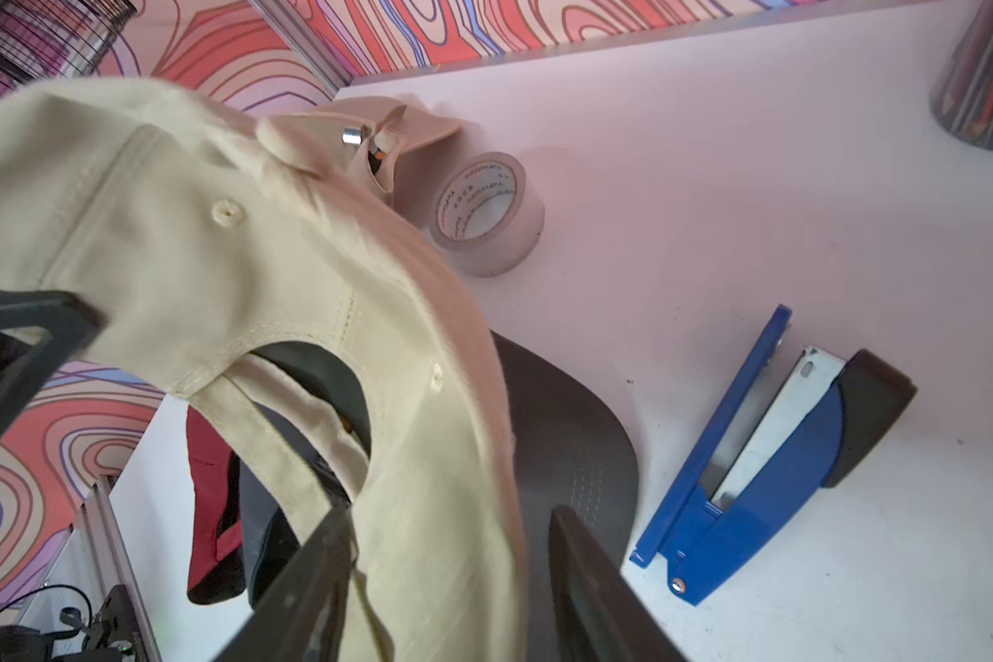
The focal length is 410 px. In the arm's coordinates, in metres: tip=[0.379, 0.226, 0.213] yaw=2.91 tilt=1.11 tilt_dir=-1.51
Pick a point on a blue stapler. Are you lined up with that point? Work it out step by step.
Blue stapler: pixel (773, 455)
Where the gripper would land if it went straight down: (625, 557)
Offset right in the picture ≈ 0.086 m
Offset up in the picture ≈ 0.040 m
Picture right, in the arm's axes = (cos(yaw), sin(yaw)) = (cos(2.91), sin(2.91)) = (-0.973, 0.230)
Picture up, in the arm's axes = (-sin(yaw), cos(yaw)) = (-0.230, -0.973)
Move = offset right × picture right + offset up × picture up = 0.086 × (-0.973, 0.230) + 0.040 × (-0.230, -0.973) = (-0.093, -0.019) m
Goal = tip + move = (0.379, 0.226) + (-0.093, -0.019) = (0.286, 0.207) m
Length of the move = √((-0.093)² + (-0.019)²) = 0.095 m
Lined up (within 0.02 m)? 0.095 ≥ 0.02, so no
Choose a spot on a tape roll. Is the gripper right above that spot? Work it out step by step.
Tape roll: pixel (485, 211)
Where the gripper would land if it went straight down: (625, 557)
Offset right in the picture ≈ -0.076 m
Offset up in the picture ≈ 0.287 m
Picture right, in the arm's axes = (cos(yaw), sin(yaw)) = (cos(2.91), sin(2.91)) = (-0.973, 0.230)
Picture up, in the arm's axes = (-sin(yaw), cos(yaw)) = (-0.230, -0.973)
Move = offset right × picture right + offset up × picture up = -0.076 × (-0.973, 0.230) + 0.287 × (-0.230, -0.973) = (0.008, -0.297) m
Goal = tip + move = (0.379, 0.226) + (0.008, -0.297) = (0.387, -0.071) m
Length of the move = √(0.008² + (-0.297)²) = 0.297 m
Lined up (within 0.02 m)? 0.297 ≥ 0.02, so no
